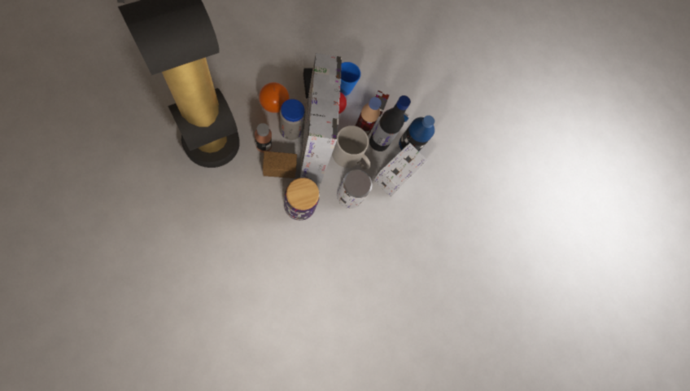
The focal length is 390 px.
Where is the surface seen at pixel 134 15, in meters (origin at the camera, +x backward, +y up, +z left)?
(-0.587, 0.273, 0.318)

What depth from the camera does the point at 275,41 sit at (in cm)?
116.4

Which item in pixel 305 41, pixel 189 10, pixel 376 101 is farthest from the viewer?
pixel 305 41

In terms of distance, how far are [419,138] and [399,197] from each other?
17.4 centimetres

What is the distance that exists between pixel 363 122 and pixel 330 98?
24.5cm

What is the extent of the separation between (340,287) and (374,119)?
1.468 feet

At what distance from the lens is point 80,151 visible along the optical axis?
97.2 centimetres

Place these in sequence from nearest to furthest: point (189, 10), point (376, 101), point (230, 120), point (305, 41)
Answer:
point (189, 10), point (230, 120), point (376, 101), point (305, 41)

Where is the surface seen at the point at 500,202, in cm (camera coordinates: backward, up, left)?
(-114.1, -2.0, -45.8)

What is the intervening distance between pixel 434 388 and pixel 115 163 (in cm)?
97.4

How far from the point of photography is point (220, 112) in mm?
872

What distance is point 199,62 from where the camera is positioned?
2.289ft

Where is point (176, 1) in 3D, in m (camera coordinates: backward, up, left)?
(-0.607, 0.303, 0.264)

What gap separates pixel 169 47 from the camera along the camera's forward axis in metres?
0.613

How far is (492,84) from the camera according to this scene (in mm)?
1262

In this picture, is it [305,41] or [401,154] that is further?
[305,41]

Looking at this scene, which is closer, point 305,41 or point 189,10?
point 189,10

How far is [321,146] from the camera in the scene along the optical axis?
0.828 m

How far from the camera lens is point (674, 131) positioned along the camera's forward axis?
52.83 inches

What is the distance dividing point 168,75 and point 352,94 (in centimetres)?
58.0

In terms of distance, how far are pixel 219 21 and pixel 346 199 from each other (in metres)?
0.665

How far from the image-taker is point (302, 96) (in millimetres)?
1126
